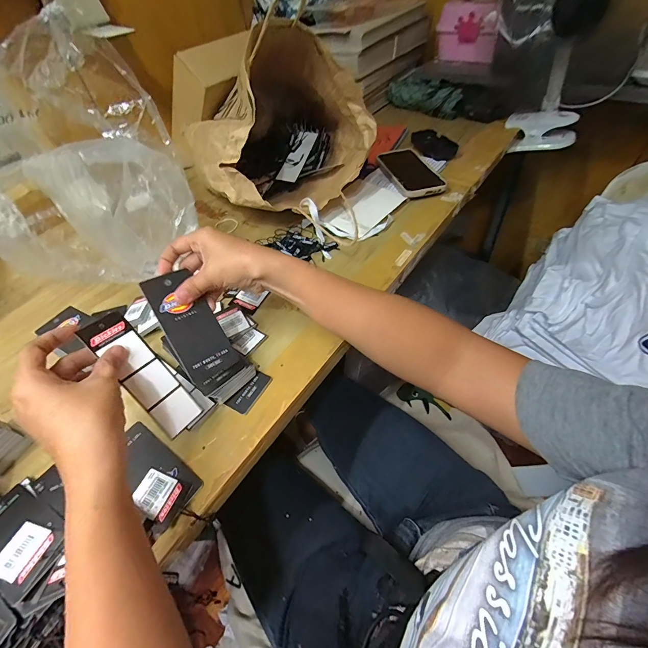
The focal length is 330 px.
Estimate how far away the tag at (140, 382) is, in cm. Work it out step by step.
Edge pixels: (94, 320), (190, 425)
Physical size ≈ 12.6 cm
Size in the image = √((190 - 94)² + (425 - 320)²) = 142 px
Distance = focal length × physical size / size in the image = 330 × 12.6 / 142 = 29.3 cm
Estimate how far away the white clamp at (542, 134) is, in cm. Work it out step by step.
Edge pixels: (505, 124), (578, 120)
Physical size ≈ 15.6 cm
Size in the image = √((578 - 505)² + (124 - 120)²) = 73 px
Distance = focal length × physical size / size in the image = 330 × 15.6 / 73 = 70.5 cm
